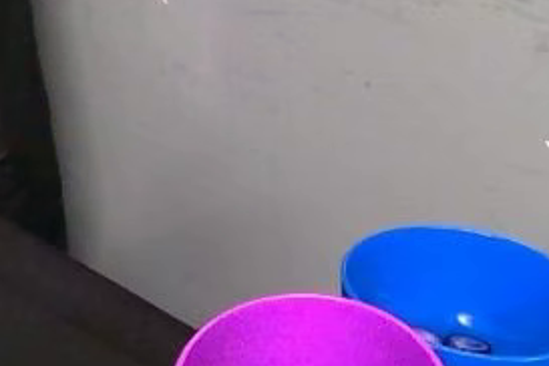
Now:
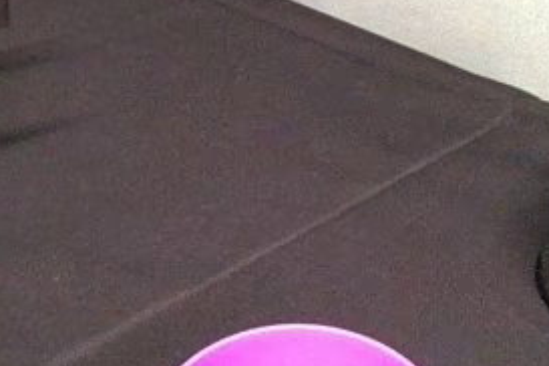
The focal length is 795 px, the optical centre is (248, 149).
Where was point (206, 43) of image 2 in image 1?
out of view
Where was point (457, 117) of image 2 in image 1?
out of view
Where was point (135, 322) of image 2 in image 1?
out of view
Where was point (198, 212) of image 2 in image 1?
out of view
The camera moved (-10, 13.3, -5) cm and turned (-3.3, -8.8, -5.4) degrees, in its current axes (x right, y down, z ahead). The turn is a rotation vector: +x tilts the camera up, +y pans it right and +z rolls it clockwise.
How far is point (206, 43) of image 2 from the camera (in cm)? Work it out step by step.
Same point in image 1: out of view, so can't triangulate
Estimated depth ≈ 53.3 cm
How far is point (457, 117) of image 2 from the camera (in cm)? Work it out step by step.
Same point in image 1: out of view, so can't triangulate
Estimated depth ≈ 43.9 cm
